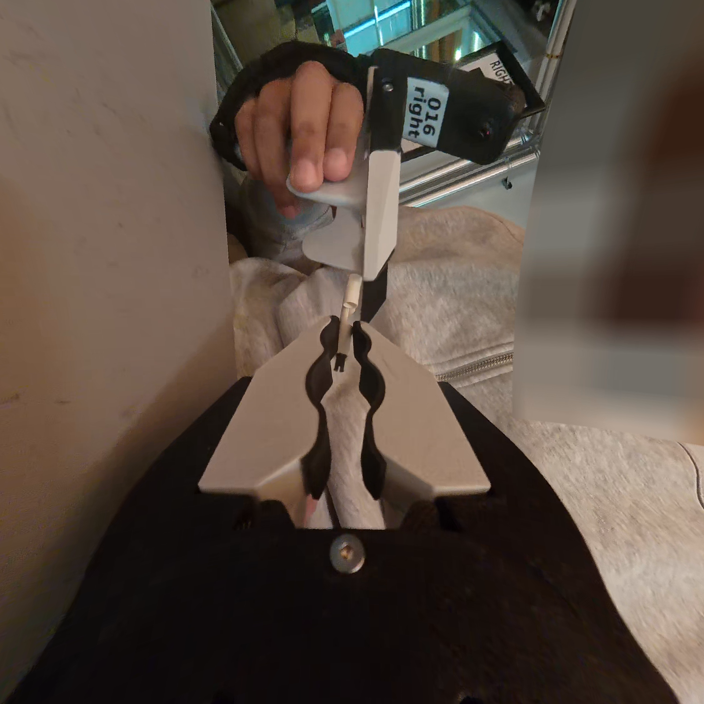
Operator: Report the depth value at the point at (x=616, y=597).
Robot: 17.8 centimetres
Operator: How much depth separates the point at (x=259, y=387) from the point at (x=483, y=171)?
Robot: 257.6 centimetres
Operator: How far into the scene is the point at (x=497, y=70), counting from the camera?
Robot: 65.0 centimetres
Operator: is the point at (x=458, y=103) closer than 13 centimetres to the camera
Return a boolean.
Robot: false
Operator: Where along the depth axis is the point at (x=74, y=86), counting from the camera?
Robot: 10.1 centimetres
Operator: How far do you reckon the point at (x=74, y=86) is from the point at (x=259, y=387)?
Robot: 12.2 centimetres
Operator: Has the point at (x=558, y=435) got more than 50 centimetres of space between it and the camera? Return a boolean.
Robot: false
